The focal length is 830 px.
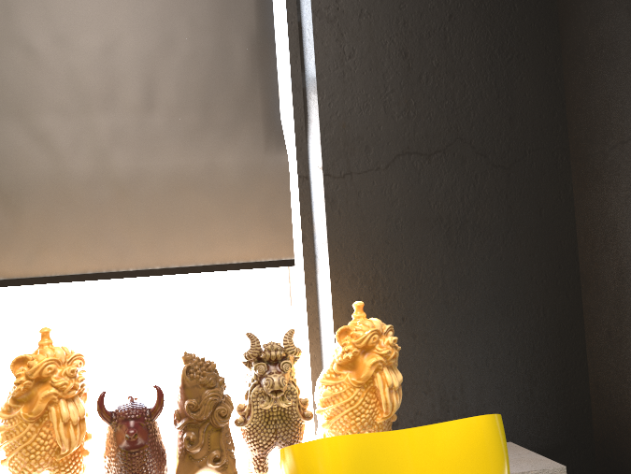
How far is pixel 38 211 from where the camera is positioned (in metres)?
3.22

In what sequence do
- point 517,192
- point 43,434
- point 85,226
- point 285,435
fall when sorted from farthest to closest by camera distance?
point 517,192
point 85,226
point 285,435
point 43,434

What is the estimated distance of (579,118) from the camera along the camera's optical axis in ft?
11.6

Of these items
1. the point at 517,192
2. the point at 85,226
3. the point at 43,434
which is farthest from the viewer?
the point at 517,192

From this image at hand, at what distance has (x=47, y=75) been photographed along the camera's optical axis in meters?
3.24

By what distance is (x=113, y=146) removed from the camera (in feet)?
10.8

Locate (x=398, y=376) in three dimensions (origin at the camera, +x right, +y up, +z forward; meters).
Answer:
(0.28, -0.48, 2.89)

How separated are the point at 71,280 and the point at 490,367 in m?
1.75

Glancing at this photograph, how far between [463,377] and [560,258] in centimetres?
66

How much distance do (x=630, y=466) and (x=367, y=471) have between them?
165cm

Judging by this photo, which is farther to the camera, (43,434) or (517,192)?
(517,192)

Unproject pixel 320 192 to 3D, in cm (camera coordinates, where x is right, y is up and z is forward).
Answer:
(2, 18, 337)

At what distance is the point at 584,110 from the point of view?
11.5 feet

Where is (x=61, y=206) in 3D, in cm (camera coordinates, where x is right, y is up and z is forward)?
(-101, 12, 324)

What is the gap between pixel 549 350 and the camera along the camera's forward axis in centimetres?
357

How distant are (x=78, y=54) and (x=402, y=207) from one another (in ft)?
4.79

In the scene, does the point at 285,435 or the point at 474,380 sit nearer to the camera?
the point at 285,435

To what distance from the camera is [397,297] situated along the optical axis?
3.39 m

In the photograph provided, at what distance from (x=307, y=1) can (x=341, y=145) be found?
0.62 meters

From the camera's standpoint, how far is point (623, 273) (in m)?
3.33

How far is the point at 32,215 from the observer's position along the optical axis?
321 cm

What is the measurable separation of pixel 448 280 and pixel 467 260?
0.12 m
